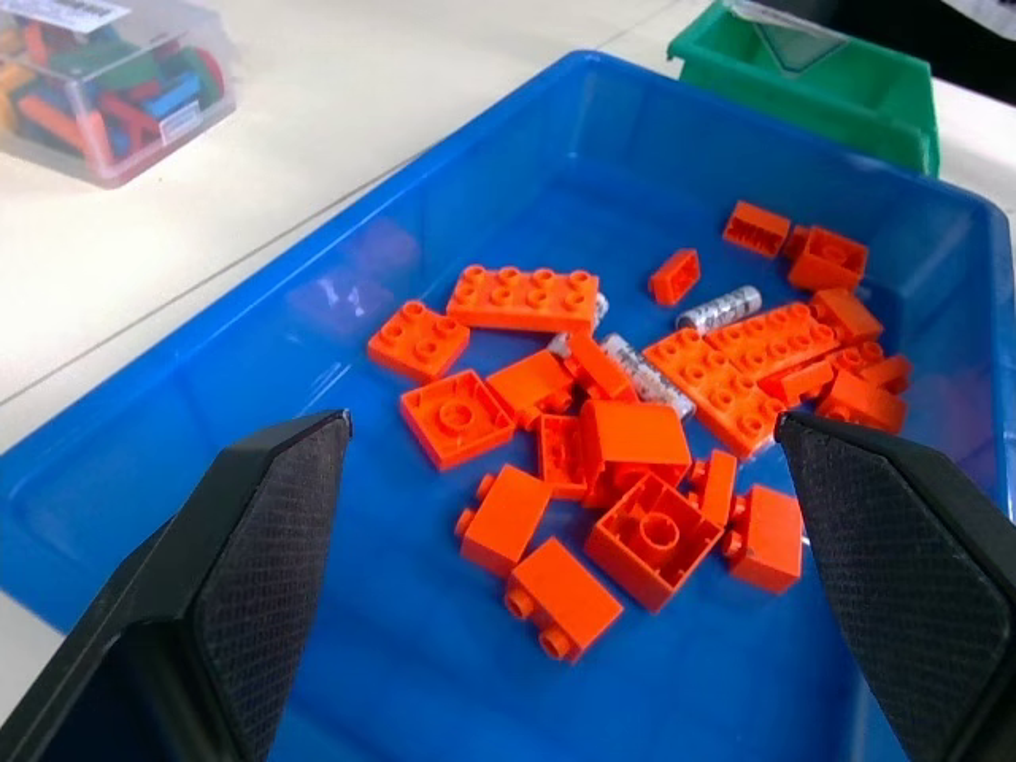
Input: What is the camera-relative position of the battery, in centimeters, with the axes x forward, y right, z down?
Output: (29.0, 11.0, -3.8)
